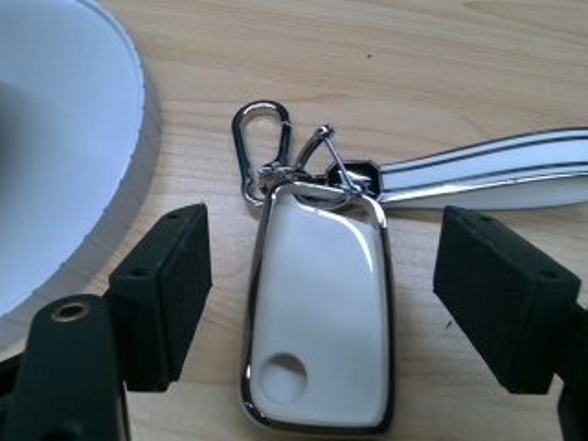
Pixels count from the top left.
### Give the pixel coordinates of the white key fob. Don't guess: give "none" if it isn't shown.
(320, 318)

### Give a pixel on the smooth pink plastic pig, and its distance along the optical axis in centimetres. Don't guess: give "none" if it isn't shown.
none

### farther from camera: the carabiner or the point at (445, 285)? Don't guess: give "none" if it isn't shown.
carabiner

